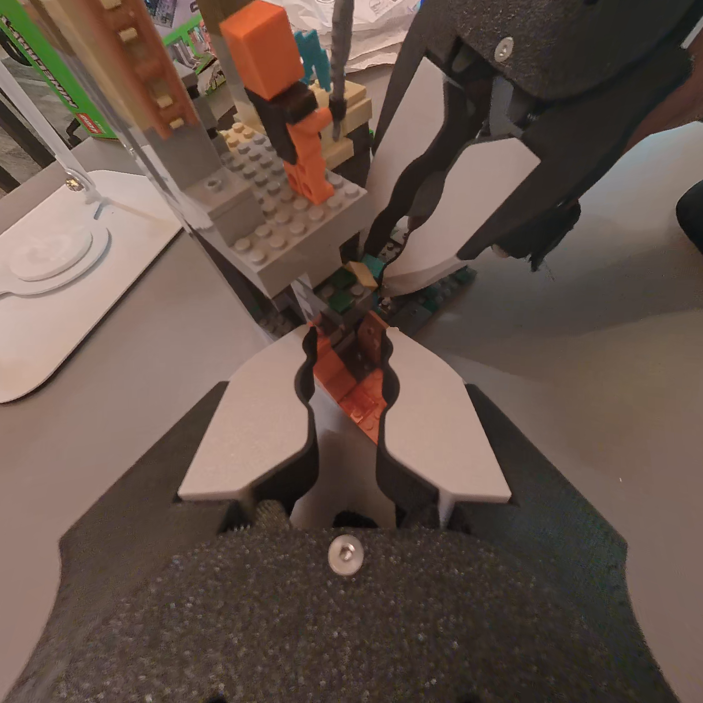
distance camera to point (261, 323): 19 centimeters
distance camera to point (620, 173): 24 centimeters
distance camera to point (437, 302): 19 centimeters
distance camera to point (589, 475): 14 centimeters
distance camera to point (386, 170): 14 centimeters
